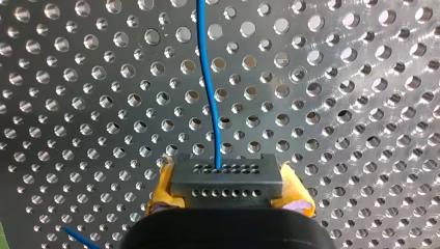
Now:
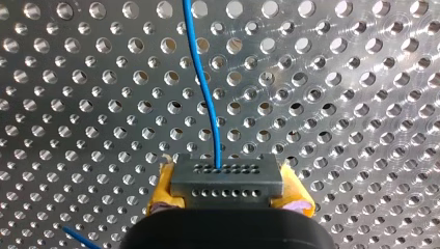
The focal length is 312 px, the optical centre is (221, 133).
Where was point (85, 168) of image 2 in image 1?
hidden
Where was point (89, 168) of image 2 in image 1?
hidden
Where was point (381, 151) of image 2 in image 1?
out of view
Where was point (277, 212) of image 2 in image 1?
on the gripper
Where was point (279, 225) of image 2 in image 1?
on the gripper
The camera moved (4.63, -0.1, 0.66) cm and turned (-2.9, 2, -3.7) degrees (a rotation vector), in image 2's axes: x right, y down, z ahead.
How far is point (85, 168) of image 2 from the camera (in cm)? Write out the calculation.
Match in image 1: hidden, so can't triangulate
Depth ~ 23.9 cm
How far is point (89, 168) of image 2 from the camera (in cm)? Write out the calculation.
Match in image 1: hidden, so can't triangulate
Depth ~ 24.0 cm
